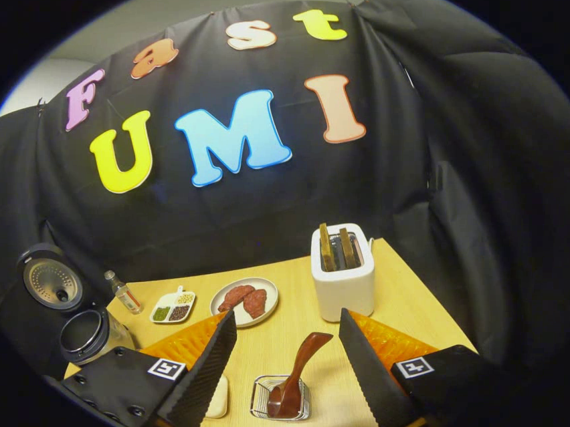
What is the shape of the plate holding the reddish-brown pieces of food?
The plate is round.
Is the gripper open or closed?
It is open.
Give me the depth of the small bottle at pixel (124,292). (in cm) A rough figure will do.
Around 51 centimeters
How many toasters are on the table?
One toaster.
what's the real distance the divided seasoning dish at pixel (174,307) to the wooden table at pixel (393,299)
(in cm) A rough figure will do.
Around 62 centimeters
